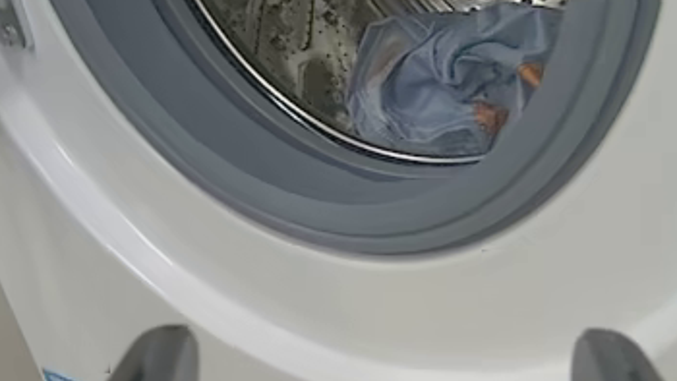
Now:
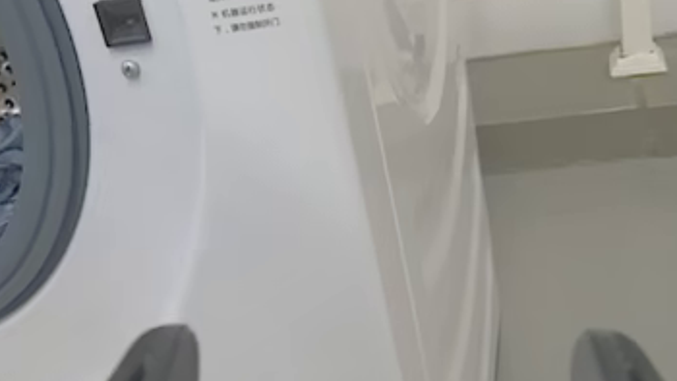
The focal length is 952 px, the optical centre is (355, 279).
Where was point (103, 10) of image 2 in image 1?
out of view
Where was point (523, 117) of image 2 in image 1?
out of view
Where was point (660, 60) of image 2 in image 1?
out of view
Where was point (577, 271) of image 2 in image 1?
out of view
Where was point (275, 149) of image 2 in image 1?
out of view
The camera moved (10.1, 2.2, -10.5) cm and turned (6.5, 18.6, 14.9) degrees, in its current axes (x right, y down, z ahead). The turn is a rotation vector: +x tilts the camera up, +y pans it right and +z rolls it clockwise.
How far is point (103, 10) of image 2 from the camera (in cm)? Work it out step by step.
Match in image 1: out of view, so can't triangulate
Estimated depth ~ 42.2 cm
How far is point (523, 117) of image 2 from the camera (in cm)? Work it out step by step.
Match in image 1: out of view, so can't triangulate
Estimated depth ~ 124.5 cm
